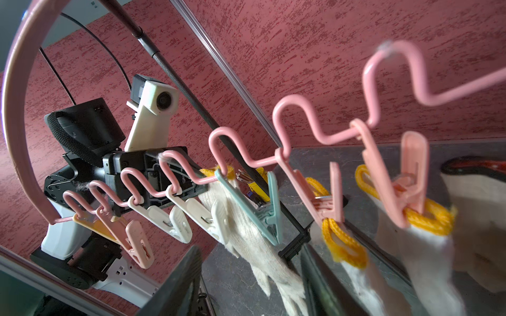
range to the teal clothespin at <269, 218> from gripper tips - 5 cm
